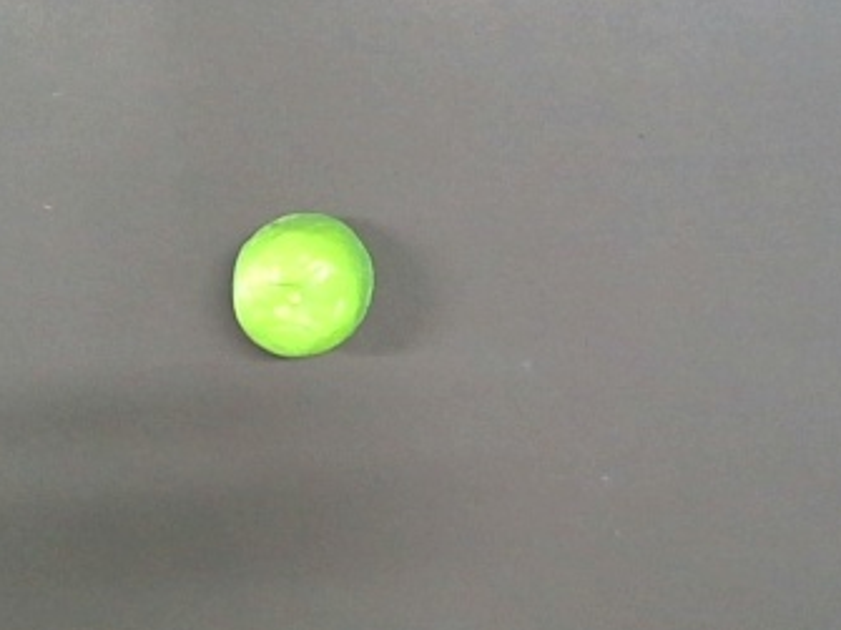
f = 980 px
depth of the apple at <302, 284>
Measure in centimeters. 49.5
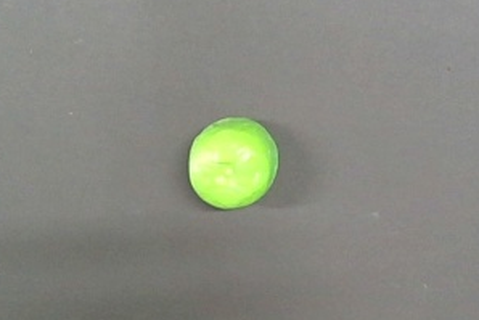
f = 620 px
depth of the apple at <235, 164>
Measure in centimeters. 50.1
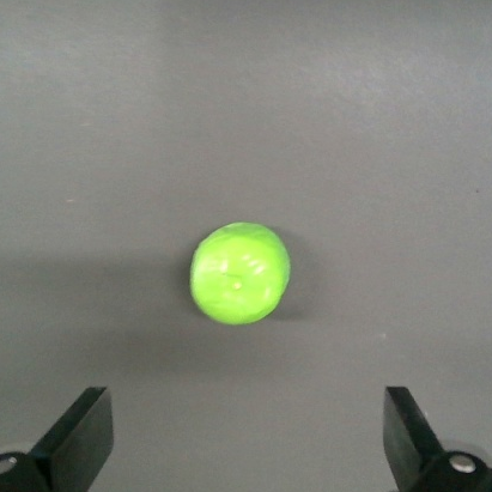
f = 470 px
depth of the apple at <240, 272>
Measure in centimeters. 32.2
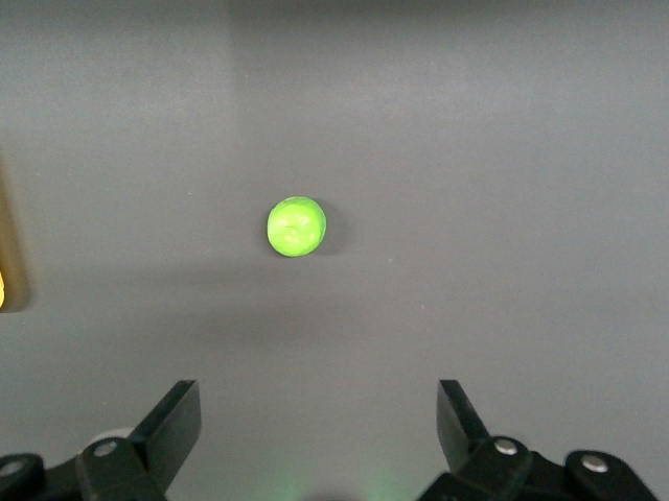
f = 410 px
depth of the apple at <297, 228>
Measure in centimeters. 49.4
